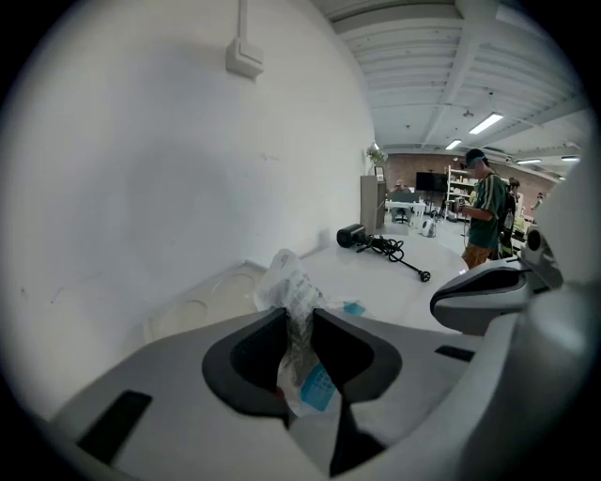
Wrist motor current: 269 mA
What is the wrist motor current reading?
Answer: 269 mA
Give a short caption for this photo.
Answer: Robot gripper at work indoors
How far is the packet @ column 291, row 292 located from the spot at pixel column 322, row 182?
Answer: 541 mm
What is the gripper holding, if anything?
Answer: It is holding a crumpled, whitish plastic packet with a blue patch.
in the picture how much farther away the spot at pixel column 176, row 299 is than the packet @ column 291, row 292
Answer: 103 mm
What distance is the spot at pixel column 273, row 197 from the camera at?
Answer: 368 mm
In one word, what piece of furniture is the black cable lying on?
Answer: Table
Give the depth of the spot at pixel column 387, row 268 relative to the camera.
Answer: 360 mm
